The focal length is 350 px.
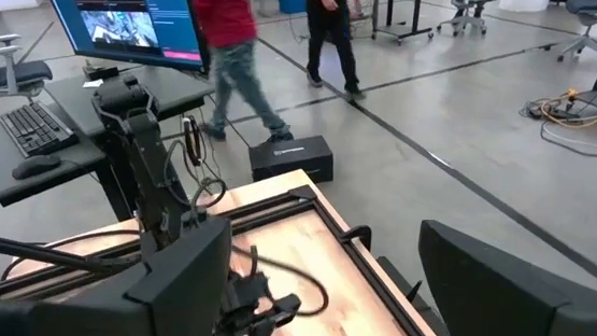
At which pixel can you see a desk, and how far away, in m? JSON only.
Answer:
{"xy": [13, 150], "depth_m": 1.100}

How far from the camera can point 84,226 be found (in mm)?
2150

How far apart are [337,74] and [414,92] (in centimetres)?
95.9

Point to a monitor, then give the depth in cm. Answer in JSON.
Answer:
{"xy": [121, 17], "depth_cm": 109.7}

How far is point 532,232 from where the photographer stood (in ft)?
6.55

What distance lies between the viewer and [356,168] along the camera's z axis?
2.59 metres

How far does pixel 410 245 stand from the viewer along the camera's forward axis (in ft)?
6.44

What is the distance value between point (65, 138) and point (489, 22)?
609.8cm

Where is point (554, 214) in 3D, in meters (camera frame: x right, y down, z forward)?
(1.537, 0.281, 2.100)

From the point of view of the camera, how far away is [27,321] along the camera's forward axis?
35 mm

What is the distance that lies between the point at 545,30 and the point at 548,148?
11.026 ft

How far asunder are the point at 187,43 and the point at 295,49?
4.30 metres

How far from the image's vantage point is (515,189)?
7.596 feet

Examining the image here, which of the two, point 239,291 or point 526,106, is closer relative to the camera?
point 239,291

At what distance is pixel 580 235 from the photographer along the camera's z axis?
6.415ft

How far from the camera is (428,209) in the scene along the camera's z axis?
220.1 cm

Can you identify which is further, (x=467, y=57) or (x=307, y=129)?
(x=467, y=57)

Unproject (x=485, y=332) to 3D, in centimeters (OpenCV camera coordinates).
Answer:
(4.1, 3.6, 7.6)

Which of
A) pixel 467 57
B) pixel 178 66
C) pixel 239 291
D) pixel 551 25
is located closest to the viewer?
pixel 239 291
